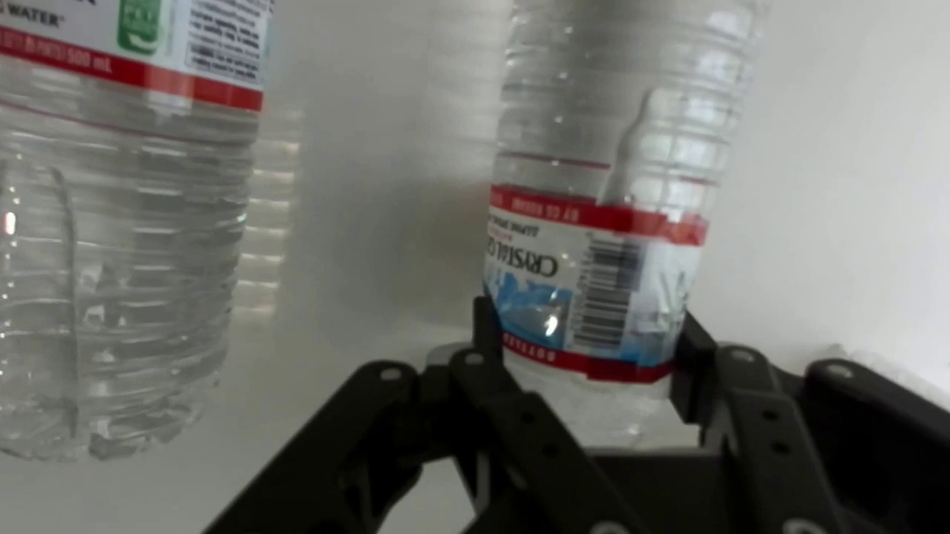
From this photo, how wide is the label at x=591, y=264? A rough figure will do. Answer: 5 cm
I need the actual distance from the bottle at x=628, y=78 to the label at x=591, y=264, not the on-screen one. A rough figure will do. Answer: I get 4 cm.
